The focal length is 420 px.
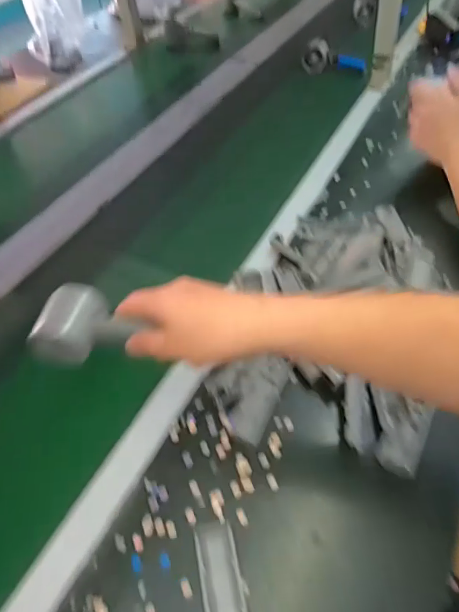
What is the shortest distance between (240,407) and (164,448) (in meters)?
0.094

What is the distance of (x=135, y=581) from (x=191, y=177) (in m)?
0.679

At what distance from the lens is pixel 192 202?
0.817 meters

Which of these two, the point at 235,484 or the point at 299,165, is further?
the point at 299,165

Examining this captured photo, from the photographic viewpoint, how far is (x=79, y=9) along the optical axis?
51.15 inches

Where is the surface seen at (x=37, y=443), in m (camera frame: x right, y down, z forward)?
(-0.219, 0.157, 0.483)

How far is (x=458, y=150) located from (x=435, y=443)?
0.434 metres

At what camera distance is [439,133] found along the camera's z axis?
2.168 ft

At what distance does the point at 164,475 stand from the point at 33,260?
1.417 feet

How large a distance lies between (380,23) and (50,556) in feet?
3.708

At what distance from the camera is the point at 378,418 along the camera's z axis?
0.444 meters

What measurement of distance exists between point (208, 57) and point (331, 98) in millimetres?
532

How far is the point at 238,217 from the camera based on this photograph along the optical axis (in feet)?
2.616

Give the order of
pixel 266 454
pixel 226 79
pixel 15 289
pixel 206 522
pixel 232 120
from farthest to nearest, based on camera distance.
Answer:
pixel 226 79 → pixel 232 120 → pixel 15 289 → pixel 266 454 → pixel 206 522

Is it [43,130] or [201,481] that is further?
[43,130]

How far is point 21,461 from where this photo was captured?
47.7 centimetres

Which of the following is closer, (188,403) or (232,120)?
(188,403)

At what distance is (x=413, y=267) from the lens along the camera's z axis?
1.840ft

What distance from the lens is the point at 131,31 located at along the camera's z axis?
4.179 feet

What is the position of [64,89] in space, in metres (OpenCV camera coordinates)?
(-0.470, -0.614, 1.228)

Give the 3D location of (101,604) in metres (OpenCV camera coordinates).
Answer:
(-0.112, 0.262, 0.367)

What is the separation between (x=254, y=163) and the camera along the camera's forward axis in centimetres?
85.1

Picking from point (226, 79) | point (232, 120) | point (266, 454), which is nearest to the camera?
point (266, 454)
